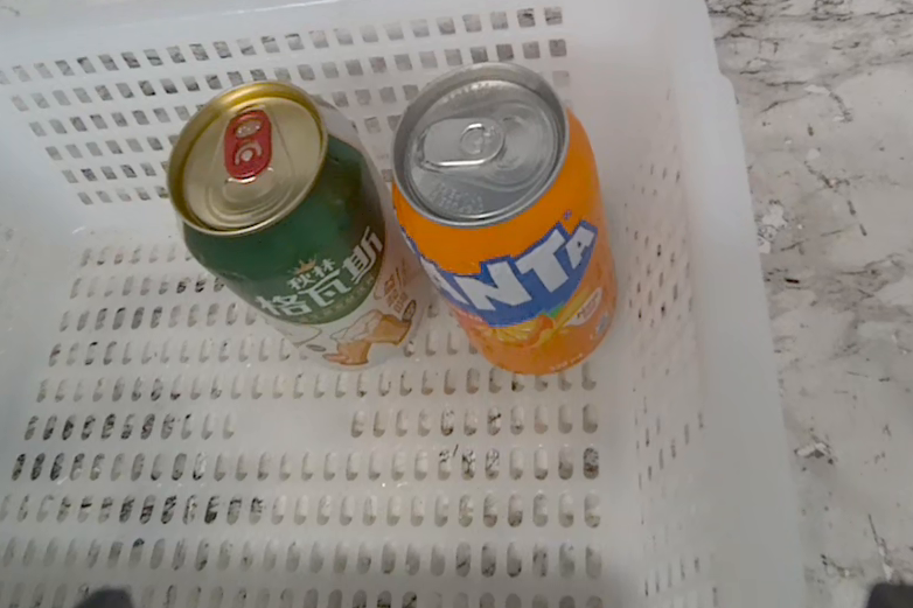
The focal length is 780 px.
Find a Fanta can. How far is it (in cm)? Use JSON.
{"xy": [510, 250], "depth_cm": 22.5}
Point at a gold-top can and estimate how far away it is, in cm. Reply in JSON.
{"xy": [279, 225], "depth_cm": 23.5}
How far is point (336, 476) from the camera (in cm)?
30.6
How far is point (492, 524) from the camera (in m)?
0.29
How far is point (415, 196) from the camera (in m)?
0.23
